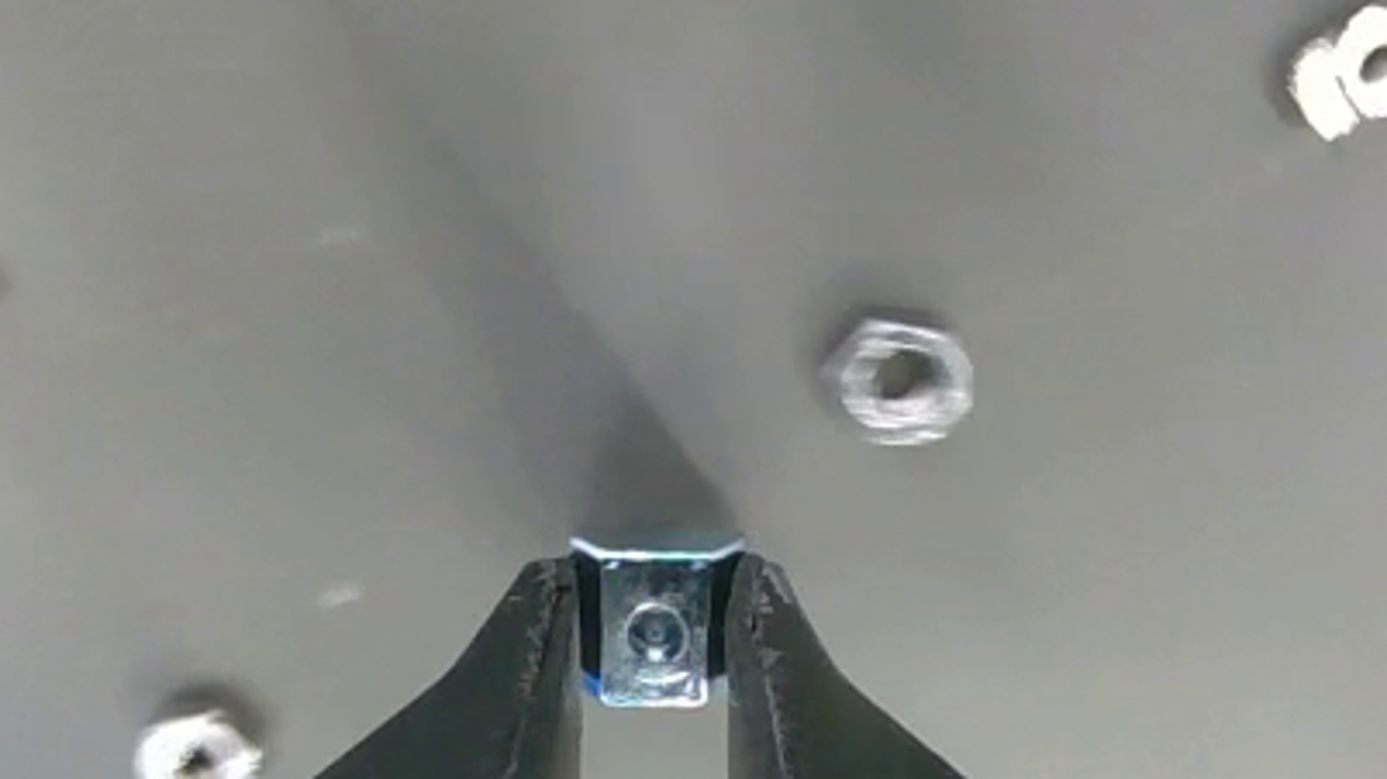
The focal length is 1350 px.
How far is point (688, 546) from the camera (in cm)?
14.5
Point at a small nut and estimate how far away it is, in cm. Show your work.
Position in the image: (898, 377)
Edges: (826, 380), (971, 380)
Apparent size = 971 - 826 = 145 px
Real size: about 1.6 cm
Distance = focal length * real size / apparent size = 1350 * 1.6 / 145 = 14.9 cm
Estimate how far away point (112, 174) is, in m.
0.146
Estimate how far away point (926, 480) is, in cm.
15.3
